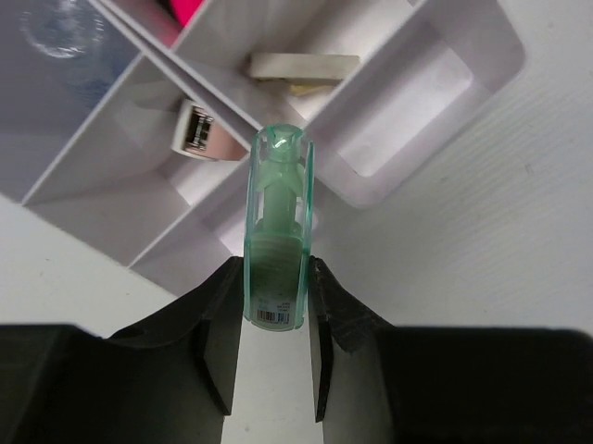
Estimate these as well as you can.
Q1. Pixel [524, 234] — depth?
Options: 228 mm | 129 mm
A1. 228 mm

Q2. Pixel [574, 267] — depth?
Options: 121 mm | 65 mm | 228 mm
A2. 228 mm

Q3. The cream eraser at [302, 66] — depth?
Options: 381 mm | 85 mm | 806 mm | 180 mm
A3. 180 mm

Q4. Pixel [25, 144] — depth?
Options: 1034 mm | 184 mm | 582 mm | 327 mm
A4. 184 mm

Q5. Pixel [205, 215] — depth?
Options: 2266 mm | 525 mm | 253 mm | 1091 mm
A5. 253 mm

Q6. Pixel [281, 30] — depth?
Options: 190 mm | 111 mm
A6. 190 mm

